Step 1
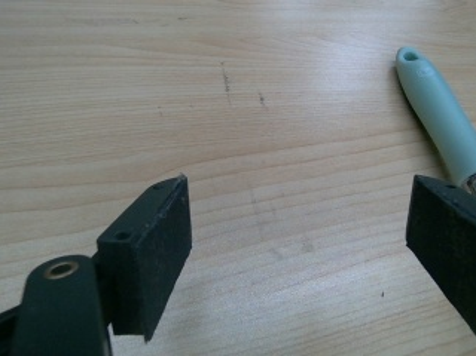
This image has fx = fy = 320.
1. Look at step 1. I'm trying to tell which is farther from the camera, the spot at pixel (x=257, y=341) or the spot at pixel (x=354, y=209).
spot at pixel (x=354, y=209)
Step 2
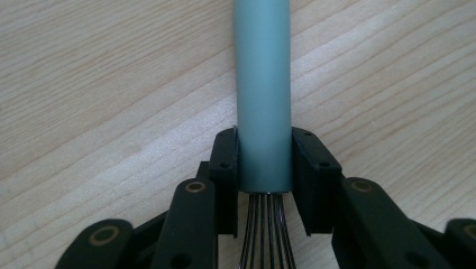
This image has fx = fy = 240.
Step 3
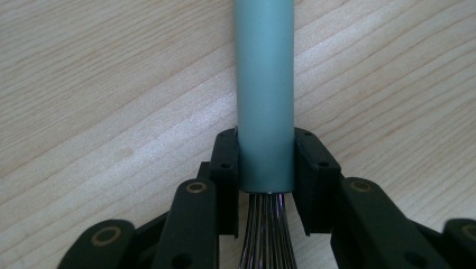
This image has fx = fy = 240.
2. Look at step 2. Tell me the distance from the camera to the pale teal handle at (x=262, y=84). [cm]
8.5
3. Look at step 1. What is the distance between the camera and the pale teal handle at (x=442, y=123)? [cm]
18.1
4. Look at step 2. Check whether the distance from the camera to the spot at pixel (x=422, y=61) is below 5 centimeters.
No
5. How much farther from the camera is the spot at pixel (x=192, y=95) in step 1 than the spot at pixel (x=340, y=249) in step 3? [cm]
13.8
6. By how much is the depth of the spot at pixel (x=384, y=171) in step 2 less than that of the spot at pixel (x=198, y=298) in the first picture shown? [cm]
2.7
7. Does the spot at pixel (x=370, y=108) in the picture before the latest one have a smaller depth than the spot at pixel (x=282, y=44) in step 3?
No
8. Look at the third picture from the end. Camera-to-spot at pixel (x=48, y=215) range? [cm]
15.9
